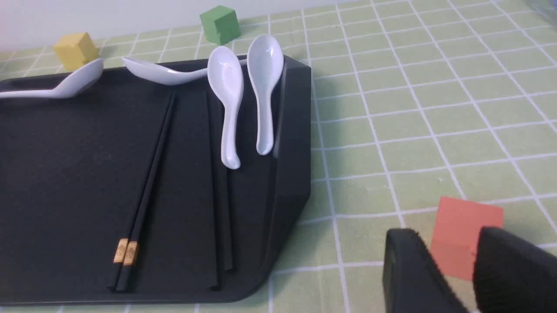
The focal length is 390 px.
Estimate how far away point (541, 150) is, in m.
0.309
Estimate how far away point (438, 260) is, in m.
0.245
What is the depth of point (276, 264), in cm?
27.2
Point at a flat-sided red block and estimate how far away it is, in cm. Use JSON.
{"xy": [465, 230], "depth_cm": 23.3}
